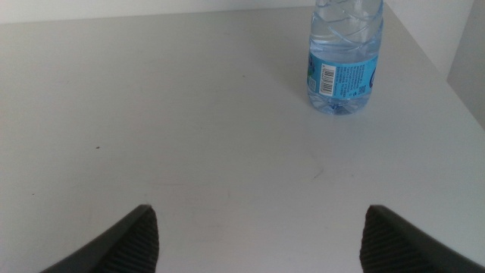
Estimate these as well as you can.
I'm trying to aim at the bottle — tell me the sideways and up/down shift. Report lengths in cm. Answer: 8 cm to the right; 5 cm up
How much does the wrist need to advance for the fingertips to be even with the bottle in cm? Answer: 21 cm
